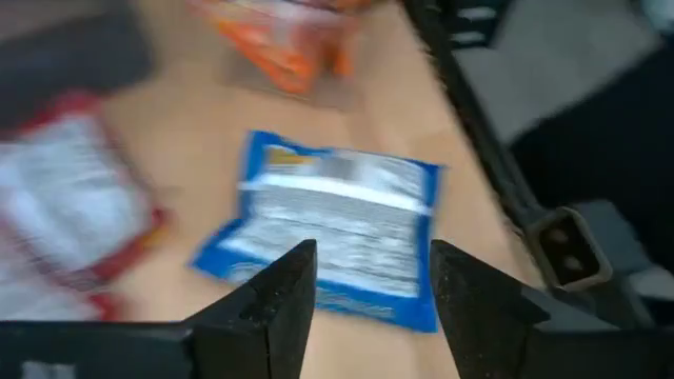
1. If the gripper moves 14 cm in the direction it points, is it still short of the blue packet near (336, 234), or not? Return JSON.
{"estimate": false}
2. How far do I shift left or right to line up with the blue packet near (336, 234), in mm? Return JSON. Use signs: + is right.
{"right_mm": -13}
